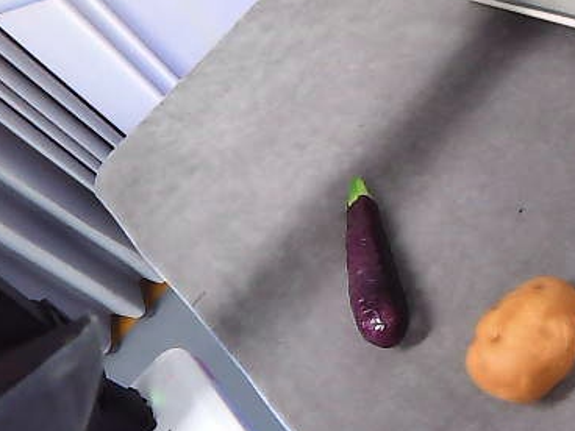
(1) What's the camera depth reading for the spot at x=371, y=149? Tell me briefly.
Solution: It's 27.2 inches away.
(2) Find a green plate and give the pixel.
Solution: I'd need a view that shows the green plate, and this one doesn't.
